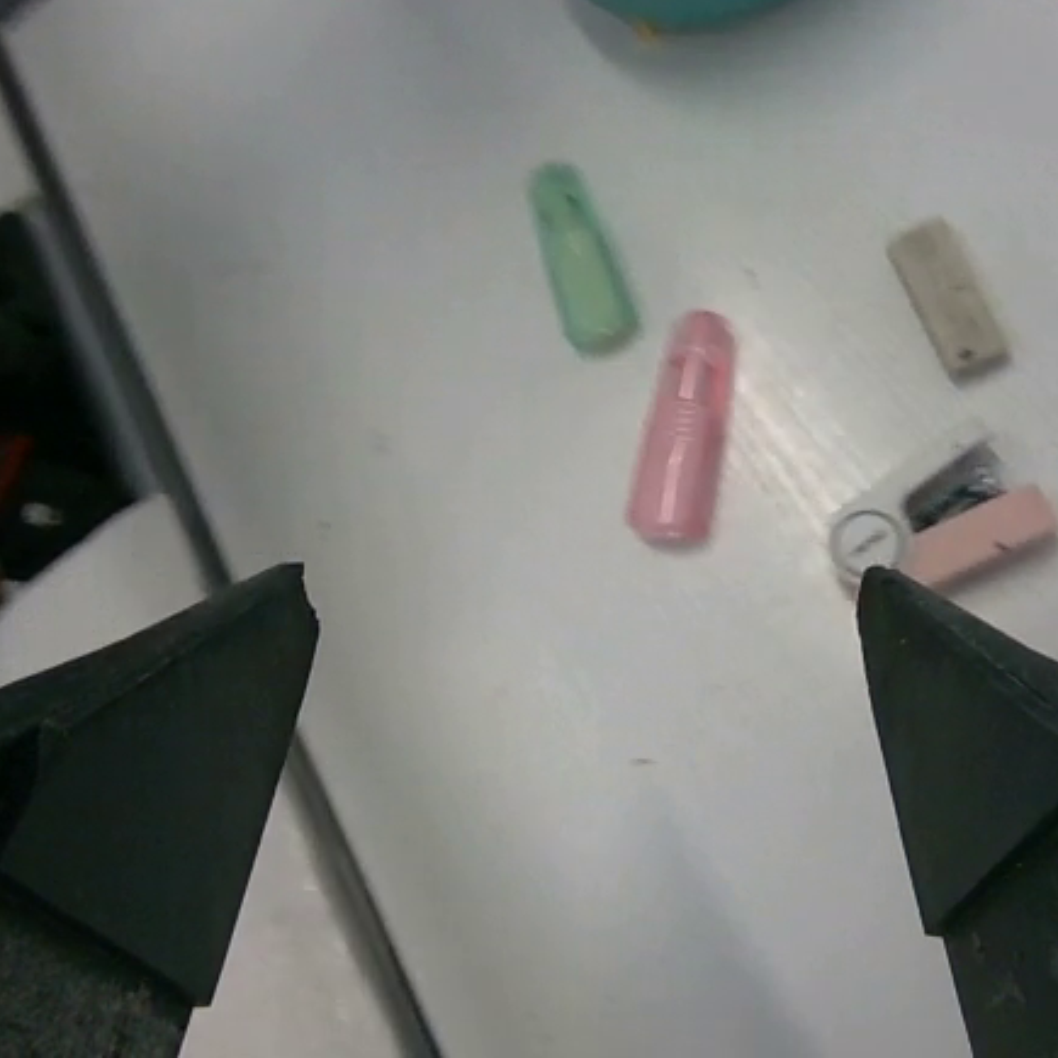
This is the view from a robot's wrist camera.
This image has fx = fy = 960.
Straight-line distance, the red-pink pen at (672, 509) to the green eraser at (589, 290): 9 cm.
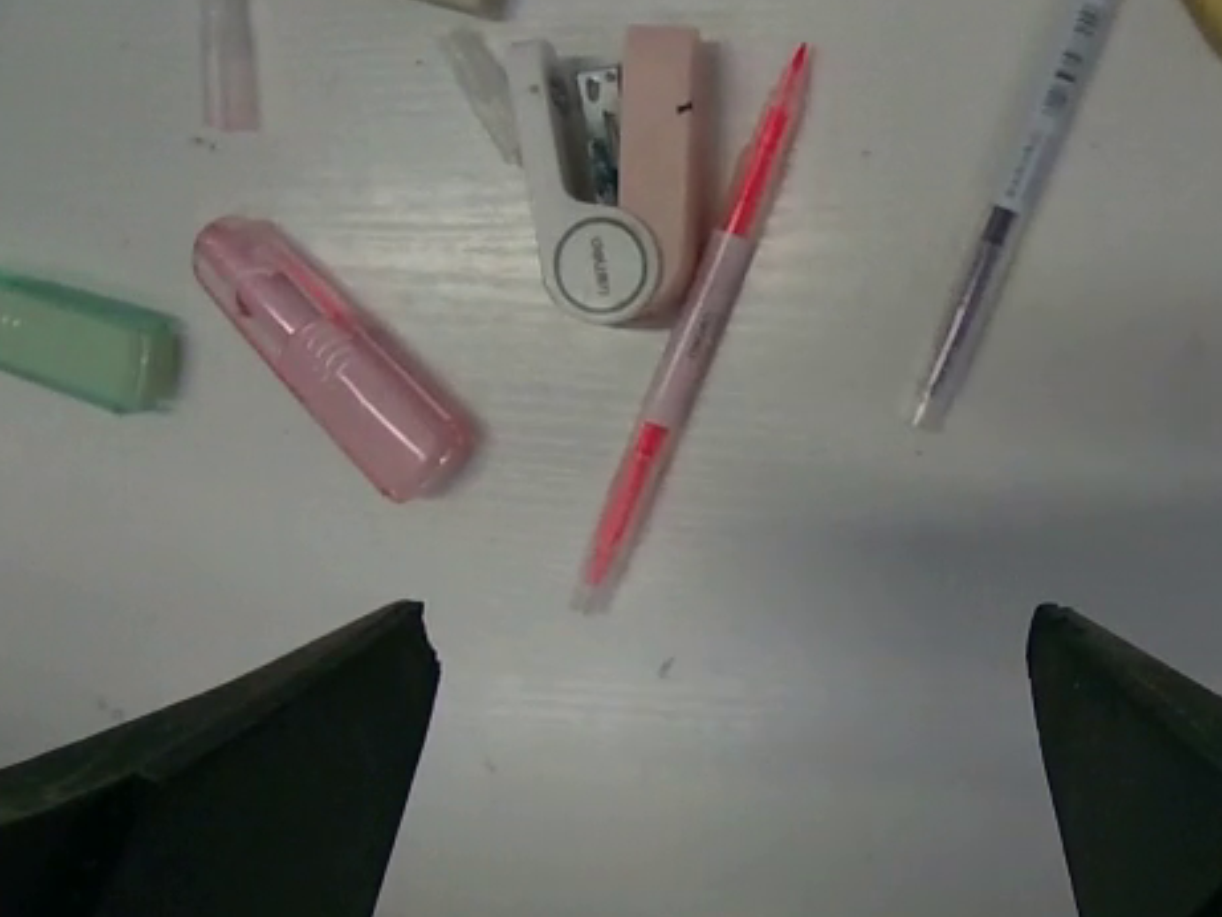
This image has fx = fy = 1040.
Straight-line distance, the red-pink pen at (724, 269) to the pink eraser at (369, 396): 9 cm.
